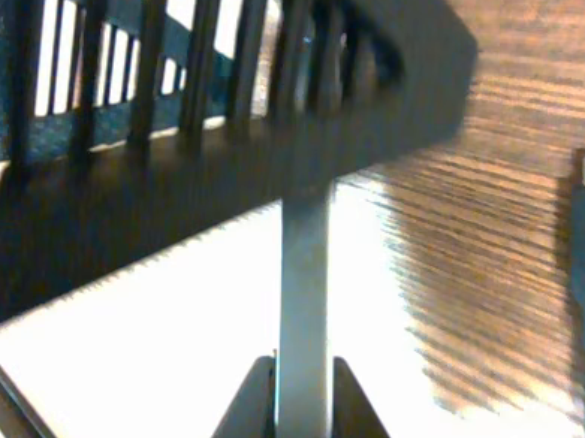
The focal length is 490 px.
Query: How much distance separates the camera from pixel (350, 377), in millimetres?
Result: It's about 82 mm away.
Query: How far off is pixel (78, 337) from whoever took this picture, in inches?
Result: Somewhere near 11.8 in.
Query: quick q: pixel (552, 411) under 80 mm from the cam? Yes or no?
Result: no
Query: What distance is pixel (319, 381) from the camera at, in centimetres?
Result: It's 7.7 cm away.
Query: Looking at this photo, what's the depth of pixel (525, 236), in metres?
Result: It's about 0.109 m away.
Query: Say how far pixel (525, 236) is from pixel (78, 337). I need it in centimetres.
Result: The distance is about 27.2 cm.
